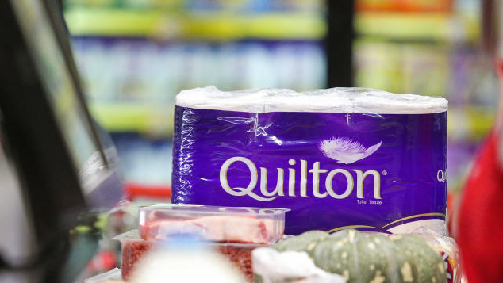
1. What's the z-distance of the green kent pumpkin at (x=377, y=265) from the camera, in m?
1.524 m.
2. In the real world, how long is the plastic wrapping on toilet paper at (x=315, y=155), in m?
0.351 m.
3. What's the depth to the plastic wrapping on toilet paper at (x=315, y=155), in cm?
179.9 cm.
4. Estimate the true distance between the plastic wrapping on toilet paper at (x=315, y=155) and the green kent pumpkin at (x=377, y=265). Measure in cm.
30.9 cm.
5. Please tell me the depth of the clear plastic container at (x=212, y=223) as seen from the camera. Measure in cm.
164.9 cm.
